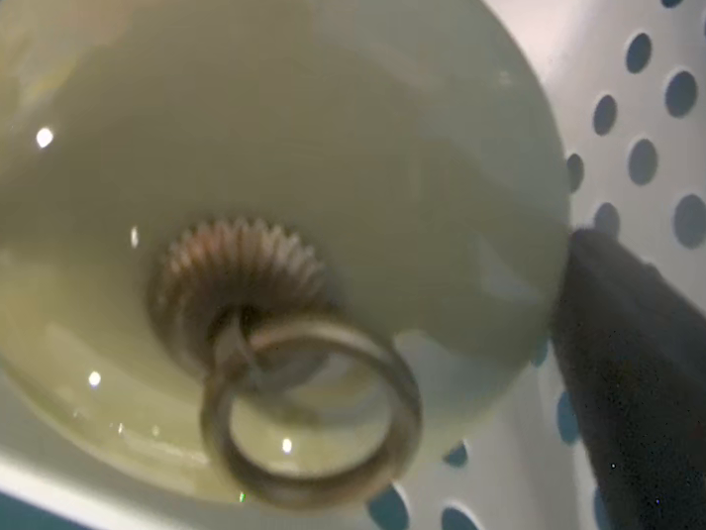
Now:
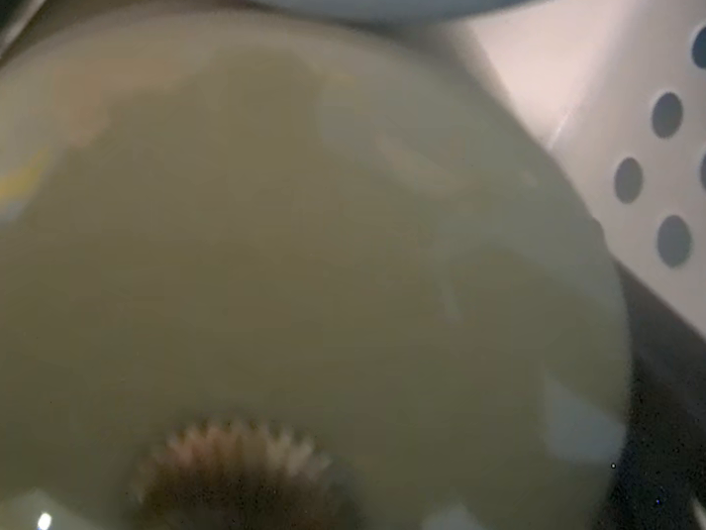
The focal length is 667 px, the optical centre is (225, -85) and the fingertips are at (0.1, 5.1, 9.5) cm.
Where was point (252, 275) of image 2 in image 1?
[260, 103]
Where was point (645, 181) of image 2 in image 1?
[618, 113]
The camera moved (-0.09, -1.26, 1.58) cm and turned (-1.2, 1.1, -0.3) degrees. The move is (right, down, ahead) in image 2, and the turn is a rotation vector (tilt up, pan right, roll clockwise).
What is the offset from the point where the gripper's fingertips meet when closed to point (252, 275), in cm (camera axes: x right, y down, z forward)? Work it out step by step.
Match in image 1: (260, 103)
Lens distortion: small
With the camera's turn undone = (260, 103) rotated by (1.2, -1.1, 0.3) degrees = (246, 88)
Shift in y = 88 - 275 = -187 px
Pixels from centre = 88 - (-85) = 173 px
Depth = (focal length * move down - pixels from centre * move ahead) / shift = (667 * (-1.26) - 173 * 1.58) / (-187) = (-840.42 - 273.34) / (-187) = -1113.76 / (-187) = 6.0 cm
Right of the camera ~ 0.2 cm
Down from the camera ~ 3.0 cm
From the fingertips = (right, down, depth) - fingertips = (0.2, 3.0, 6.0) - (0.1, 5.1, 9.5) = (0.1, -2.1, -3.5) cm
If I closed now, would that point be between the fingertips? no
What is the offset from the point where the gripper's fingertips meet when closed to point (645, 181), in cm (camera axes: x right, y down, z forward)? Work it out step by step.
Match in image 1: (618, 113)
Lens distortion: small
With the camera's turn undone = (618, 113) rotated by (1.2, -1.1, 0.3) degrees = (598, 98)
Shift in y = 98 - 181 = -83 px
Pixels from centre = 98 - (-85) = 183 px
Depth = (focal length * move down - pixels from centre * move ahead) / shift = (667 * (-1.26) - 183 * 1.58) / (-83) = (-840.42 - 289.14) / (-83) = -1129.56 / (-83) = 13.6 cm
Right of the camera ~ 8.6 cm
Down from the camera ~ 5.1 cm
From the fingertips = (right, down, depth) - fingertips = (8.6, 5.1, 13.6) - (0.1, 5.1, 9.5) = (8.5, 0.0, 4.1) cm
If I closed now, would that point be between the fingertips? no
